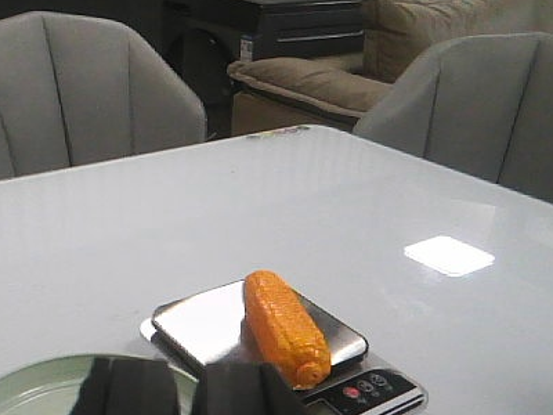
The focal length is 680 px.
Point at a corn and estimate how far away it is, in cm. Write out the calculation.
Pixel: (288, 335)
Edges: (258, 345), (306, 313)
Apparent span = √((306 - 258)² + (345 - 313)²) = 58 px
Real span ≈ 4.3 cm
Depth = focal length × real span / apparent span = 680 × 4.3 / 58 = 50.4 cm
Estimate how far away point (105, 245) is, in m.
0.765
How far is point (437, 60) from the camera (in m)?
1.154
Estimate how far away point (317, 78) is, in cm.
182.1
